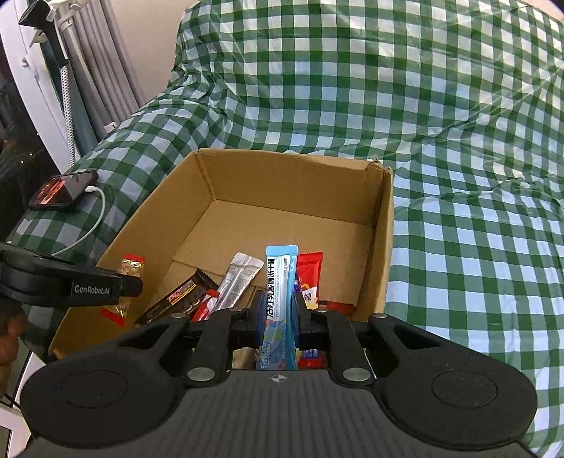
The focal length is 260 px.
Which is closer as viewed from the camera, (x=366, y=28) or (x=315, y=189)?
(x=315, y=189)

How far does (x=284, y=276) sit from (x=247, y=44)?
57.4 cm

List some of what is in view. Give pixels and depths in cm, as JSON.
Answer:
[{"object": "dark brown bar", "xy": [176, 299], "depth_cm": 29.7}, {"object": "open cardboard box", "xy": [289, 176], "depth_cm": 34.2}, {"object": "checked cloth", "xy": [458, 211], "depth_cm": 36.7}, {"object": "light blue stick pack", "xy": [280, 299], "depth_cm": 12.7}]

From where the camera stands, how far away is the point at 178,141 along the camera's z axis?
1.492 ft

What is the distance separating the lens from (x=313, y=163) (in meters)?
0.31

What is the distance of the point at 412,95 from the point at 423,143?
0.11m

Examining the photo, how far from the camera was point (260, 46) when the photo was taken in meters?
0.48

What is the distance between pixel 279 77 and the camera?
20.09 inches

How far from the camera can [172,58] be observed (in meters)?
0.70

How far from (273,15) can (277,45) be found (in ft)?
0.26

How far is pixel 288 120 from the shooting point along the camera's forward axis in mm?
561

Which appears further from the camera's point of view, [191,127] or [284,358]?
[191,127]

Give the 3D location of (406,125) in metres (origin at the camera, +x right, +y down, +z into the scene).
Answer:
(0.270, -0.234, 0.476)

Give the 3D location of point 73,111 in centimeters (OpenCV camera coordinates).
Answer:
(-62.1, -37.5, 54.6)

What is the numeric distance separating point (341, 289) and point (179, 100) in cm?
50.1

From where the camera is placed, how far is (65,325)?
7.64 inches

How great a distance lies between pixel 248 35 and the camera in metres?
0.47

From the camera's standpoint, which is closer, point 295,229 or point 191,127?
point 295,229
